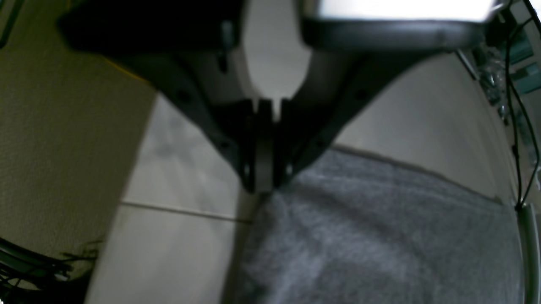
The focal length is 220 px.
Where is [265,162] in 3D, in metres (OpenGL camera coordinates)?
(-0.002, -0.005, -0.094)

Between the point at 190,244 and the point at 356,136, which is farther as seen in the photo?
the point at 356,136

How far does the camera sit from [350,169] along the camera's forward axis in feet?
0.566

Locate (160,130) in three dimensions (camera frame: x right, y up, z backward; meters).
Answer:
(-0.051, 0.009, -0.103)

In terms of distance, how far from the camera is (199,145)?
11.1cm

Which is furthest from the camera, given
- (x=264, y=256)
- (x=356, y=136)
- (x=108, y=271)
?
(x=356, y=136)

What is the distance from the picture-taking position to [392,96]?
0.259 metres

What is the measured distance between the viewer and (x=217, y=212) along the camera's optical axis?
0.105 meters

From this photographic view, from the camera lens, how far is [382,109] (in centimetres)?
23.4

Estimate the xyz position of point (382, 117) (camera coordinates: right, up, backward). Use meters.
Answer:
(0.116, 0.035, -0.228)

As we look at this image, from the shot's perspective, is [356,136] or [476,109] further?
[476,109]

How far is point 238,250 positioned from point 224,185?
0.102ft

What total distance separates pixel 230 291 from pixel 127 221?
51mm

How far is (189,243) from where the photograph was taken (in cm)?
9.4

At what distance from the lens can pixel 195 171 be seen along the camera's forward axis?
0.106 m

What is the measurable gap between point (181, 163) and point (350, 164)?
0.419 ft

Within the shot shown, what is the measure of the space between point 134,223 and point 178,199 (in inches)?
0.66

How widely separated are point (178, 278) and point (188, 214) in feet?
0.076

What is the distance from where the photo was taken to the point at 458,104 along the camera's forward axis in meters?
0.399

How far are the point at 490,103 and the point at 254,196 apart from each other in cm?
76.3

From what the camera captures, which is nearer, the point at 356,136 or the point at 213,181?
the point at 213,181

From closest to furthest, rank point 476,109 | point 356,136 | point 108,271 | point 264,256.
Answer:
point 108,271
point 264,256
point 356,136
point 476,109

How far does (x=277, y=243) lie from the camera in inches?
4.39
